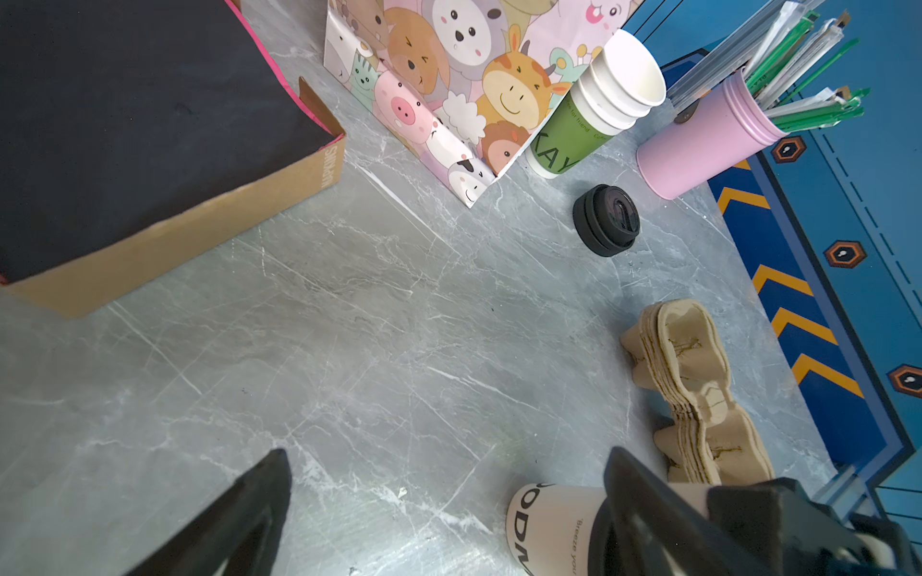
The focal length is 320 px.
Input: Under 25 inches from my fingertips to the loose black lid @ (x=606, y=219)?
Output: yes
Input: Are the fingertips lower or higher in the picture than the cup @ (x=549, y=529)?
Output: In the picture, the fingertips appear higher than the cup @ (x=549, y=529).
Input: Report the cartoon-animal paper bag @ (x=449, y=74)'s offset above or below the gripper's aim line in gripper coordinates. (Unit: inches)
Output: The TCP, moving up or down in the end effector's frame to center on the cartoon-animal paper bag @ (x=449, y=74), needs to go 4.4 inches up.
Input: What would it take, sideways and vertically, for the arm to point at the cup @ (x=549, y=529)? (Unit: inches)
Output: The offset is 2.7 inches to the right and 6.4 inches down.
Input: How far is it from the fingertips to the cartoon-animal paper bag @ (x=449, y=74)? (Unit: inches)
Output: The fingertips are 10.6 inches from the cartoon-animal paper bag @ (x=449, y=74).
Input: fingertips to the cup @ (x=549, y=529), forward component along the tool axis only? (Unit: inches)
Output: I'd say 2.7 inches.
